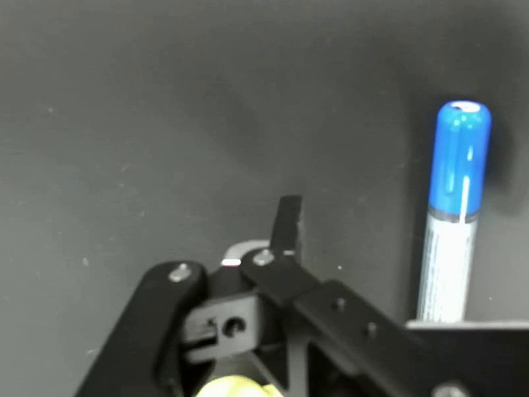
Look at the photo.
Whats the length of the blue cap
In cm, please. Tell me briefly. around 3.9 cm
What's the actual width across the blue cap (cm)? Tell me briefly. roughly 1.7 cm
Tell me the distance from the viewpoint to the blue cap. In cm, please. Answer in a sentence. The camera is 15.8 cm from the blue cap.
